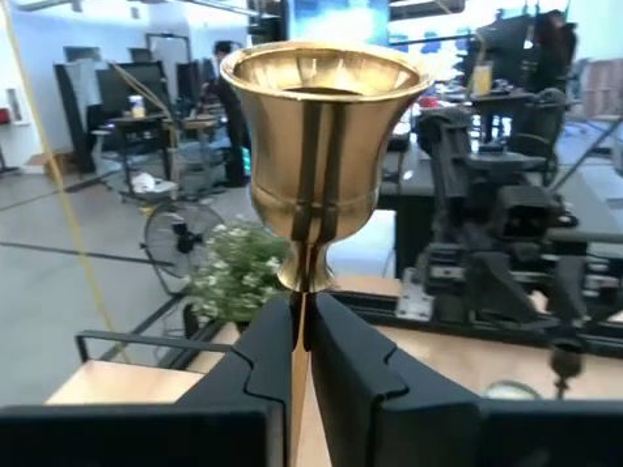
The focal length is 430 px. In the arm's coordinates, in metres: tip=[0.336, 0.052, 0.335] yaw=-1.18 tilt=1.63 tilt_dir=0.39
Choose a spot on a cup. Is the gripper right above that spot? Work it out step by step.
Cup: at (320, 114)
Spot straight below the gripper: (293, 310)
Error right in the picture ~ 0.004 m
Error up in the picture ~ -0.023 m, after correcting for the viewing angle (in raw pixels, the point is above the landing spot)
Picture right, in the arm's axes = (cos(yaw), sin(yaw)) = (cos(-1.18), sin(-1.18)) = (0.381, -0.925)
Picture up, in the arm's axes = (-sin(yaw), cos(yaw)) = (0.925, 0.381)
Move = error right * picture right + error up * picture up = 0.004 * (0.381, -0.925) + (-0.023) * (0.925, 0.381) = (-0.020, -0.012) m
Goal = tip + move = (0.336, 0.052) + (-0.020, -0.012) = (0.316, 0.040) m
Distance to move = sqrt((-0.020)**2 + (-0.012)**2) = 0.023 m
Lined up (within 0.02 m)? 0.023 >= 0.02, so no
